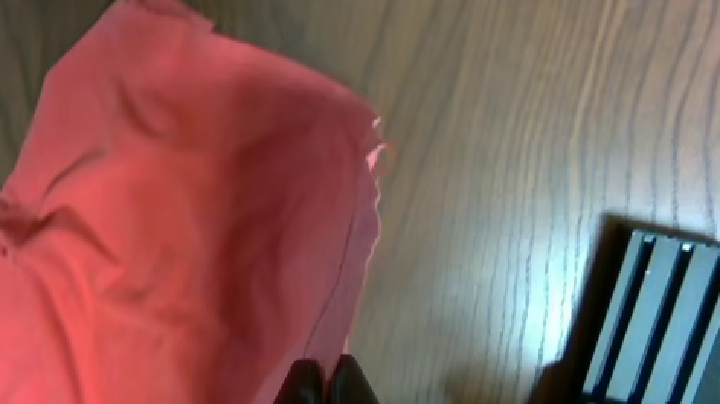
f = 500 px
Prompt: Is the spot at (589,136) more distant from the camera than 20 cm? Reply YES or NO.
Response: YES

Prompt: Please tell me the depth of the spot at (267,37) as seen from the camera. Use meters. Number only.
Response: 0.308

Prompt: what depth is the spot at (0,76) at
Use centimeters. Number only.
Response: 32.7

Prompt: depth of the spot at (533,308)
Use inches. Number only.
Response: 12.3

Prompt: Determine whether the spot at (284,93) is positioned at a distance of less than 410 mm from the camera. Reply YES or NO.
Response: YES

